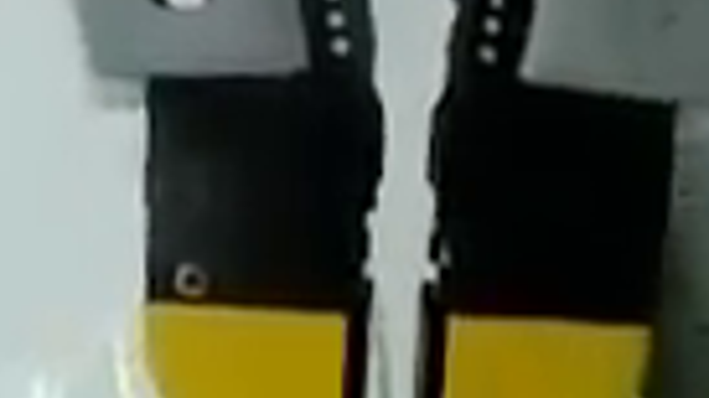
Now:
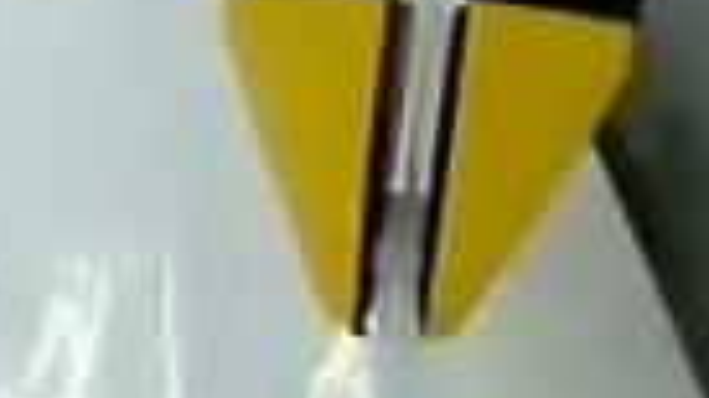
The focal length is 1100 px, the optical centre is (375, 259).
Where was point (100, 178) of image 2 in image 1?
[86, 288]
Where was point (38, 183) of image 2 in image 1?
[26, 294]
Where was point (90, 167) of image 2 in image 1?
[76, 277]
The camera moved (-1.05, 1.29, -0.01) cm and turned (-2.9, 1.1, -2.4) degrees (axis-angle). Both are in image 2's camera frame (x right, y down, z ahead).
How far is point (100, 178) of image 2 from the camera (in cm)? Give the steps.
In image 1: (86, 288)
Lens distortion: too large to triangulate
Depth ≈ 31.8 cm
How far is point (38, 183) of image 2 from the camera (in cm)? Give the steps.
In image 1: (26, 294)
Lens distortion: too large to triangulate
Depth ≈ 32.2 cm
